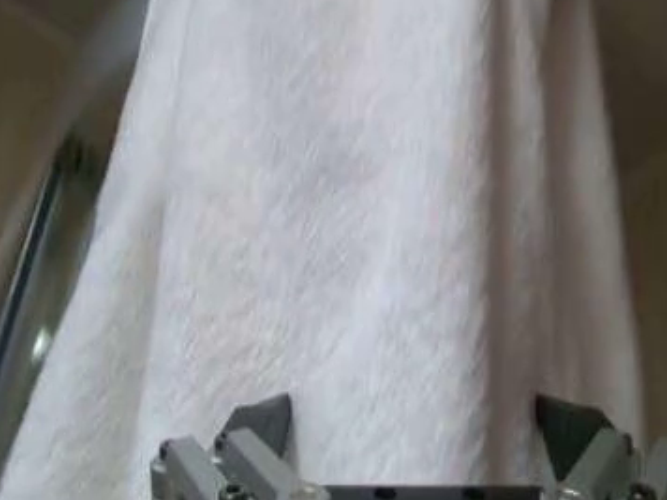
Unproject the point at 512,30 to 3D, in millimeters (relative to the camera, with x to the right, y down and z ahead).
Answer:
(73, -67, 238)

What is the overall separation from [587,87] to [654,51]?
614mm

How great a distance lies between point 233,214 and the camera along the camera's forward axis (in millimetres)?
234

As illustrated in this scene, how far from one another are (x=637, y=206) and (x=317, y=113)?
90.0cm

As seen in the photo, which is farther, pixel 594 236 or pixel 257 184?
pixel 594 236

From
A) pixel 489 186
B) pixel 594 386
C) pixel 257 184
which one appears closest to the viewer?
pixel 489 186

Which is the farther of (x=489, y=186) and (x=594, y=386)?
(x=594, y=386)

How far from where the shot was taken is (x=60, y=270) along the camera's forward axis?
1.617 feet

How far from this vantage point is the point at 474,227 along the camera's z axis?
19.2cm

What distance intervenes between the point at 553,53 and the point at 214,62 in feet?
0.580

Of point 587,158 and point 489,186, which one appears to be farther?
point 587,158

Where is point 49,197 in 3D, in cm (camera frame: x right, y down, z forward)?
(-23.8, -3.4, 53.5)

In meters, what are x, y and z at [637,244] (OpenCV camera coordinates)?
(0.503, -0.007, 0.962)

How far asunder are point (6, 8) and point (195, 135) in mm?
844

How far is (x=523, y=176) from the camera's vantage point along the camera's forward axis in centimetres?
21.3

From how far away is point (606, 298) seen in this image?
0.947ft

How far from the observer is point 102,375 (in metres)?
0.254

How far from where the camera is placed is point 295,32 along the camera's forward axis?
26.0 centimetres

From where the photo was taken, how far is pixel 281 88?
0.823 ft

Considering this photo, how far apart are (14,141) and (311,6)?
31.05 inches

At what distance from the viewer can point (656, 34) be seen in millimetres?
793

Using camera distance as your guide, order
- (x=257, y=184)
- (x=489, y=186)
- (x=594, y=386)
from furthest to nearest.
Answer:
(x=594, y=386) > (x=257, y=184) > (x=489, y=186)

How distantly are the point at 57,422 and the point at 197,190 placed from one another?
8.7cm
